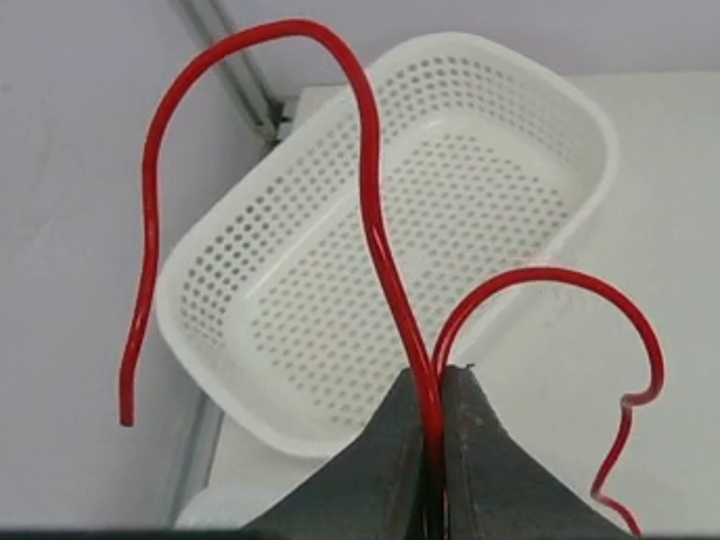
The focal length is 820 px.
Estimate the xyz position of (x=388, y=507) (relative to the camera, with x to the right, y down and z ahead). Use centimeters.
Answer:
(0.2, 2.4, 8.2)

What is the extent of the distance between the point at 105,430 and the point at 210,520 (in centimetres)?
16.1

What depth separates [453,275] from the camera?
68.1 centimetres

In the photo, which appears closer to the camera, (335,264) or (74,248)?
(74,248)

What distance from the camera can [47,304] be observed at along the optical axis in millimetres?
583

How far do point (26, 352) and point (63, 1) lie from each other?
0.815ft

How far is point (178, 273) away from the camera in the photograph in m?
0.661

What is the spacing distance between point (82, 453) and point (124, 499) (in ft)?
0.228

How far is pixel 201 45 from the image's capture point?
763 millimetres

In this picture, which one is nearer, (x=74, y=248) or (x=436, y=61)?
(x=74, y=248)

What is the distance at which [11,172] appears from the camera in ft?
1.814

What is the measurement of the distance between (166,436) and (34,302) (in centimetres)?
19.7

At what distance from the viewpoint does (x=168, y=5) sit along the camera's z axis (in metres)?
0.717

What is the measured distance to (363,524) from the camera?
0.077m

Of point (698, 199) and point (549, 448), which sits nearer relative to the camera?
point (549, 448)

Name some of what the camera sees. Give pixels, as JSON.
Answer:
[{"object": "red wire", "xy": [369, 172]}]

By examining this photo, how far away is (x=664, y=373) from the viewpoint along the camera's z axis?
0.592 m

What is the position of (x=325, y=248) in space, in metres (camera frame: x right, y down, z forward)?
(-0.035, -0.018, 0.730)
